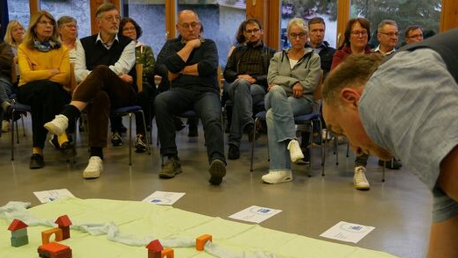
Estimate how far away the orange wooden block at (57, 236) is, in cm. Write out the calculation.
Opposite edges: (41, 237), (62, 233)
Physical size ≈ 9.1 cm
Apparent size = sqrt((62 - 41)^2 + (237 - 233)^2) = 21 px
Focal length ≈ 500 px
Depth = focal length * physical size / apparent size = 500 * 9.1 / 21 = 216.7 cm
